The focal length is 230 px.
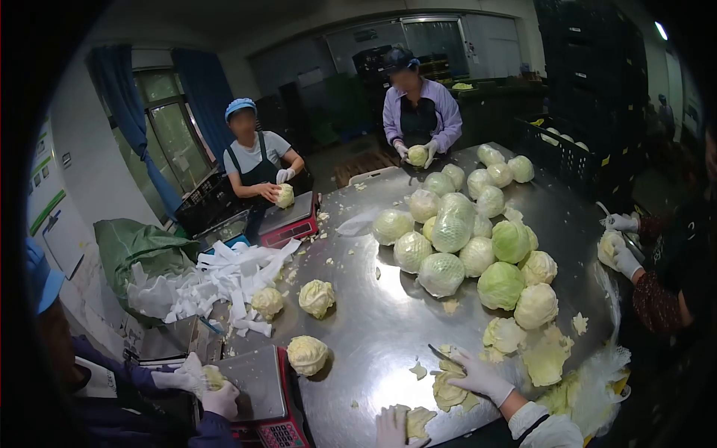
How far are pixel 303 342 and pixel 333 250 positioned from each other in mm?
470

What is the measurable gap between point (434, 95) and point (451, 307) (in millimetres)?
1234

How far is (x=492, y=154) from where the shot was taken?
1.14m

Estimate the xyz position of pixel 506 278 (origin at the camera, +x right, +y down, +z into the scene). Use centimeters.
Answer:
(32.0, 12.6, 52.2)

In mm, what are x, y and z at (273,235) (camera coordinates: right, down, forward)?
(-549, 27, 1067)

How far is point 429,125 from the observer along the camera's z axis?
1.31 meters

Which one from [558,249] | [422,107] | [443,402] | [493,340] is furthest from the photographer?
[422,107]

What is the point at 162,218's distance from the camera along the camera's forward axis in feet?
7.11

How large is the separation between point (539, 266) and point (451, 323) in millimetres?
308

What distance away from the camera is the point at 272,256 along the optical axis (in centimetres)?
97.1

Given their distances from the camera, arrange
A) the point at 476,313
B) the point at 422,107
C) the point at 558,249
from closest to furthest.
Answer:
the point at 476,313
the point at 558,249
the point at 422,107

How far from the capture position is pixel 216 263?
972mm

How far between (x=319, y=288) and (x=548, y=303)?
0.68m

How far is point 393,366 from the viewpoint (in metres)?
0.56

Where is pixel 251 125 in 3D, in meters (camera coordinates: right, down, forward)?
(-0.815, -0.651, 1.156)

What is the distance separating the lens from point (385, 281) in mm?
784

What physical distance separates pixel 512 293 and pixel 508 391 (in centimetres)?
25.8

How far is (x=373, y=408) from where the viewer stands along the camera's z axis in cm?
47.9

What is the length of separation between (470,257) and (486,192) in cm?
35.8

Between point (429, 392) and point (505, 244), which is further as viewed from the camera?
point (505, 244)

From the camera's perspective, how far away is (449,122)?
1307 millimetres

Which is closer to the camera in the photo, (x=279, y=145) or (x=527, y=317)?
(x=527, y=317)

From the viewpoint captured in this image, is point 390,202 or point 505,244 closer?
point 505,244
